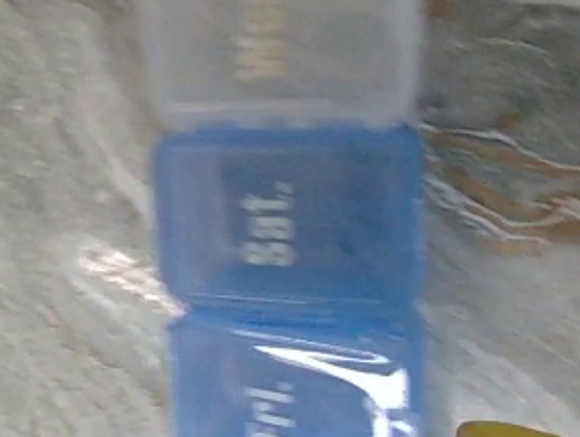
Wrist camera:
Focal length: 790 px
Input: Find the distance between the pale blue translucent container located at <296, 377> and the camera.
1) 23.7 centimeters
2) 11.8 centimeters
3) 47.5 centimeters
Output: 2
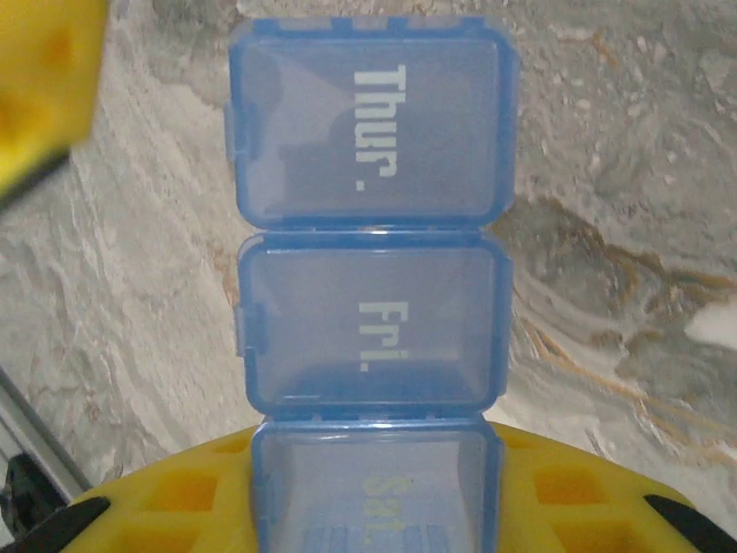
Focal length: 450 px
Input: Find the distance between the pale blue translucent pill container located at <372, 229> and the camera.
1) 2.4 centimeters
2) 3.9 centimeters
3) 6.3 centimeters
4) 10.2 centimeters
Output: 3
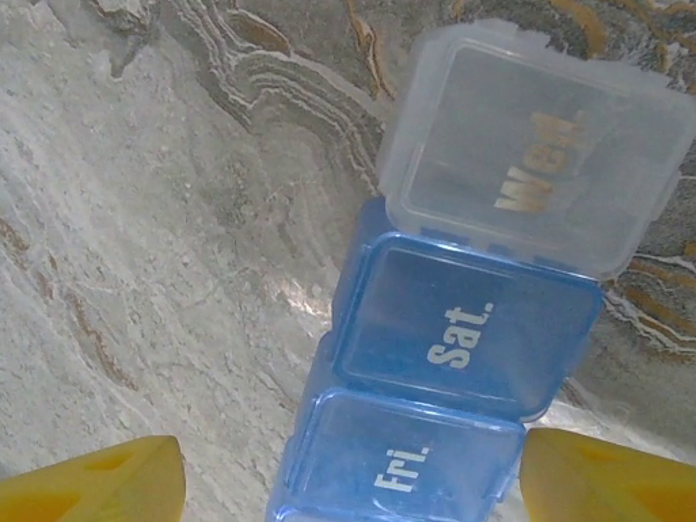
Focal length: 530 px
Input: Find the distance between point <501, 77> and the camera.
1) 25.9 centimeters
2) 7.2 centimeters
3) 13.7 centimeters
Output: 2
